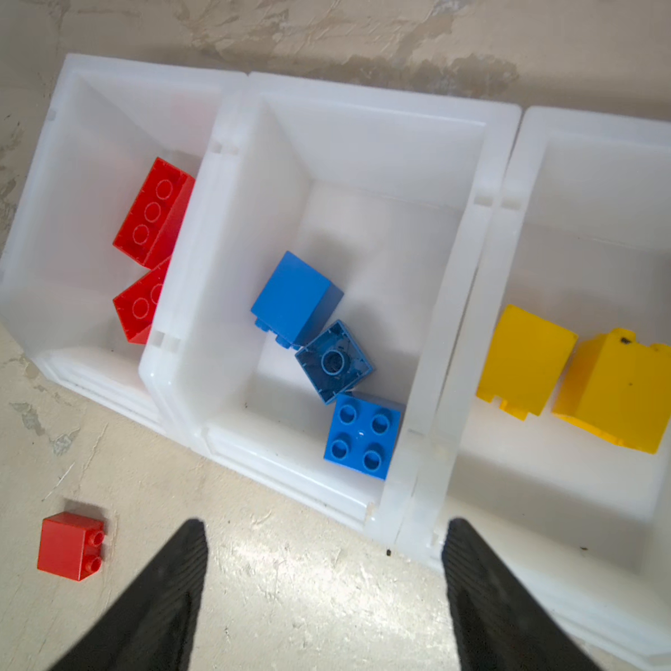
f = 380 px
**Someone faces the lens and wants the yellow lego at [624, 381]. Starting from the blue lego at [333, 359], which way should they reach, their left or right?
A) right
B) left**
B

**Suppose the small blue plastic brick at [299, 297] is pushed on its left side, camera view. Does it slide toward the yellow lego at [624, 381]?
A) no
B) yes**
B

